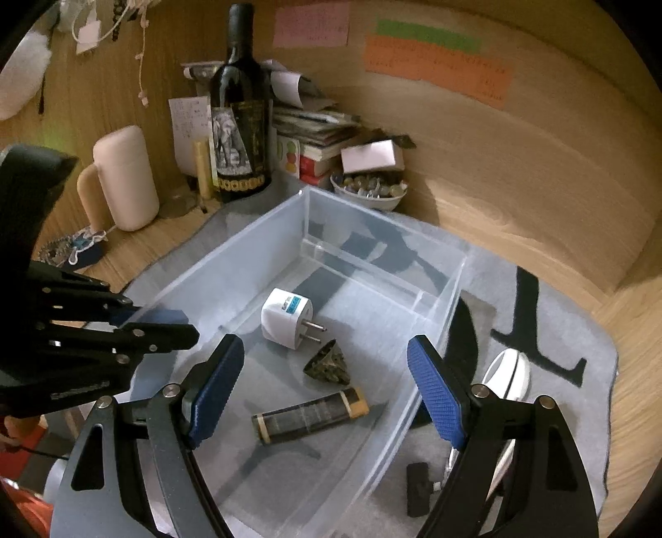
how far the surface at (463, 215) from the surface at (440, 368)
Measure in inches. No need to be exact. 13 in.
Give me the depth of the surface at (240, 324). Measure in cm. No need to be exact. 21 cm.
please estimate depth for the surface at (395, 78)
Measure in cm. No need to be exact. 27 cm.
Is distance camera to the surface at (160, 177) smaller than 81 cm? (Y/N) Y.
